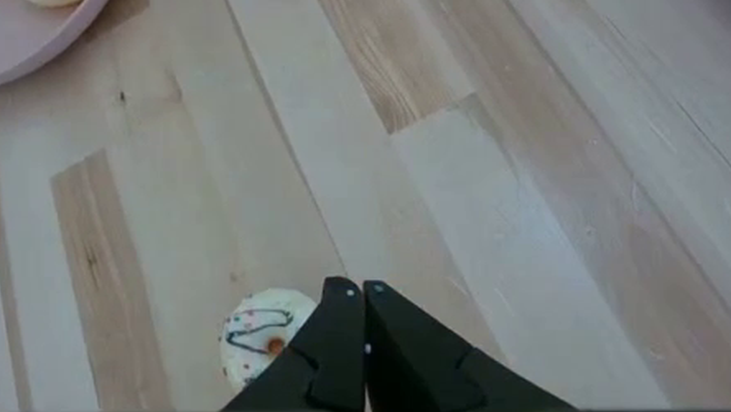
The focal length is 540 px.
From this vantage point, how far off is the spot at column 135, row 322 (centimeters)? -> 24.7 cm
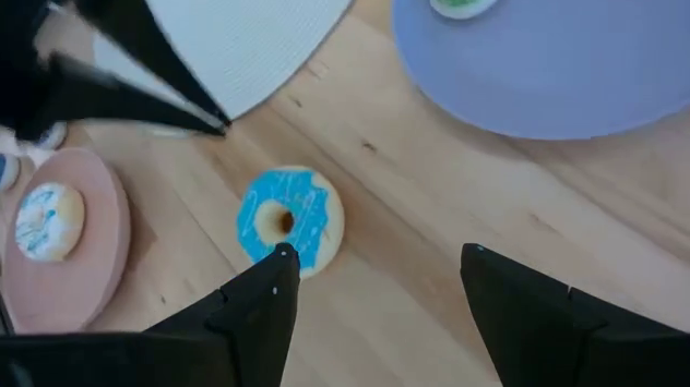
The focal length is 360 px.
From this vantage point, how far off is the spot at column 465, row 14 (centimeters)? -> 23.1 cm
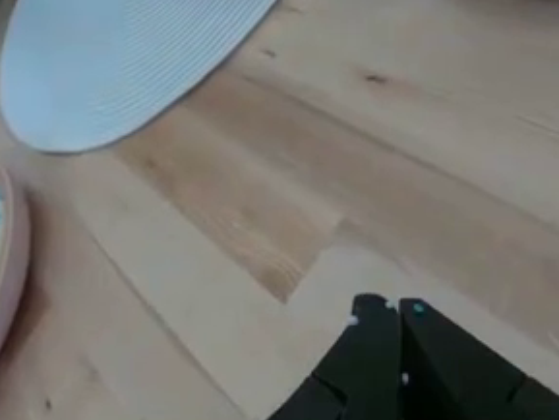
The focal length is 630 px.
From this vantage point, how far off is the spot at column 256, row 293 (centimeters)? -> 27.2 cm
